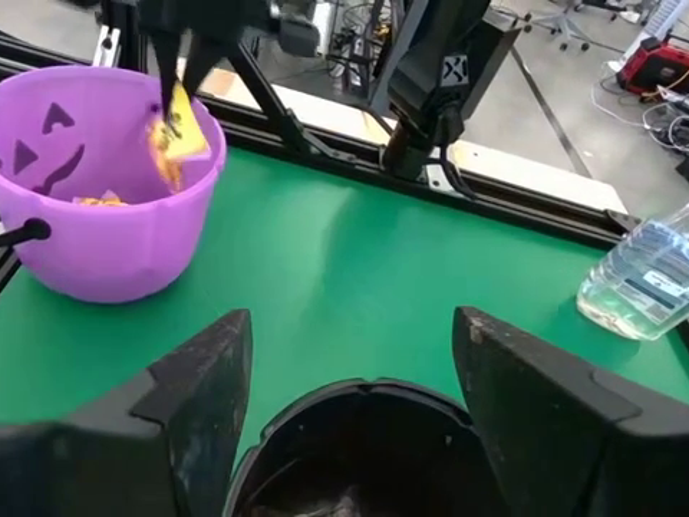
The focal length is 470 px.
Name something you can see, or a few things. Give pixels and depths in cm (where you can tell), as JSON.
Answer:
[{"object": "packet", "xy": [177, 132], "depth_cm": 34.1}, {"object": "purple bucket", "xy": [82, 201]}]

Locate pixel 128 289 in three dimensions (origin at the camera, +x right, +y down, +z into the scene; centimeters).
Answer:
(-17.2, 2.5, 35.8)

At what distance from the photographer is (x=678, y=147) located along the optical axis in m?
3.343

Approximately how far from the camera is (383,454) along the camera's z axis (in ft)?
0.964

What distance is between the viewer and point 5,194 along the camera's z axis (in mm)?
268

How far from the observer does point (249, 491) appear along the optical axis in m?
0.226

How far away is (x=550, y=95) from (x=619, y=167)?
0.817 metres

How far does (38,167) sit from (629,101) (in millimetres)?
4444

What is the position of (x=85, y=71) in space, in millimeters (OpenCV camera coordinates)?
(-211, -153, 362)

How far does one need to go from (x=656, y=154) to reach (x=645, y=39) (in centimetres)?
110.5

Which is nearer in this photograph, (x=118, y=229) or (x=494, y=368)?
(x=494, y=368)

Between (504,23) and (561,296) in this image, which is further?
(504,23)

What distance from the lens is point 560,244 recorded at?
0.649 meters

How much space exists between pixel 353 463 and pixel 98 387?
0.633ft

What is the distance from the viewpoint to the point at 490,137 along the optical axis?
2774 millimetres

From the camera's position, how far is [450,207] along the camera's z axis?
626 millimetres

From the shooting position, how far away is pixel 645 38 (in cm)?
376.2
